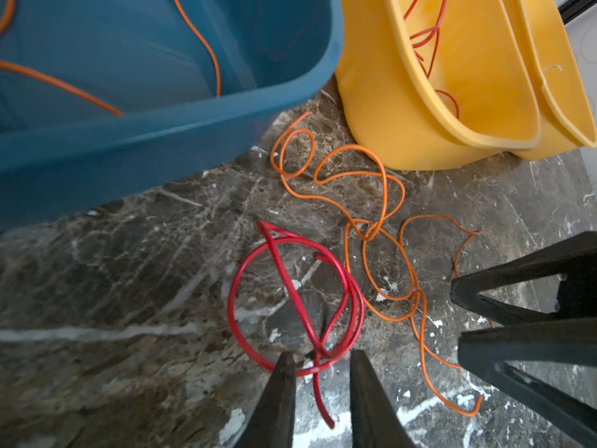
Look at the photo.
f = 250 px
(1) If this photo were printed as a transparency, would the yellow tub at 400,120 appear on the left or right when viewed face-up?
Solution: right
(2) Should the operator aim the camera further right or left to frame the deep blue plastic tub at 57,157 in the middle?
Solution: left
(3) Hooking the deep blue plastic tub at 57,157 and towing it leftward across the picture would take it which way, away from the centre or toward the centre?
Solution: away from the centre
